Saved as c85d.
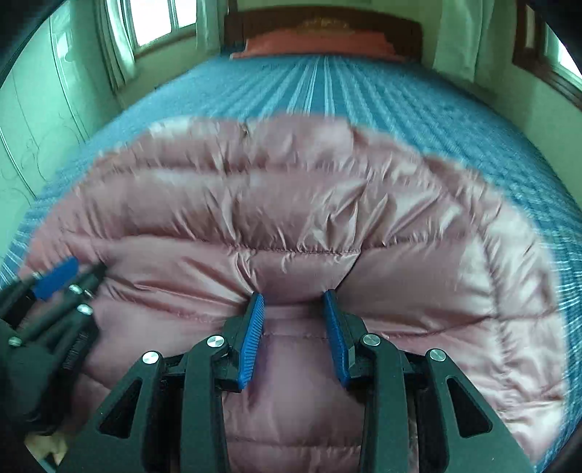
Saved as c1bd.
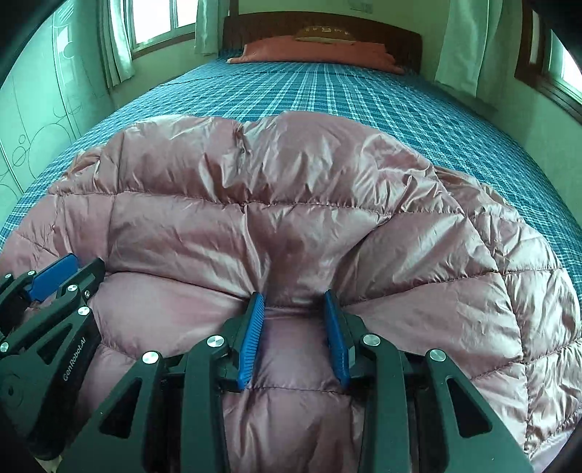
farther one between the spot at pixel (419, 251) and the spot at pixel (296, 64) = spot at pixel (296, 64)
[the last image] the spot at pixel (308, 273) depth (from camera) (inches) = 5
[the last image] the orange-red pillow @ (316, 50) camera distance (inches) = 34
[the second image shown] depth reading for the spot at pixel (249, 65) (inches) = 31
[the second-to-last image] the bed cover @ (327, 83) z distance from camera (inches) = 19
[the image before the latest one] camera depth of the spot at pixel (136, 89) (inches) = 56
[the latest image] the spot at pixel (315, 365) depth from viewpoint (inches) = 4
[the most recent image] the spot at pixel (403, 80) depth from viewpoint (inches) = 30
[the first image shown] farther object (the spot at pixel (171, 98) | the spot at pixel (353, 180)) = spot at pixel (171, 98)
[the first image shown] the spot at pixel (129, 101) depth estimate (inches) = 59
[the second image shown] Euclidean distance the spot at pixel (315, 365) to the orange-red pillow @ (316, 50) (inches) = 53
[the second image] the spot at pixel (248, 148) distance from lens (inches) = 5
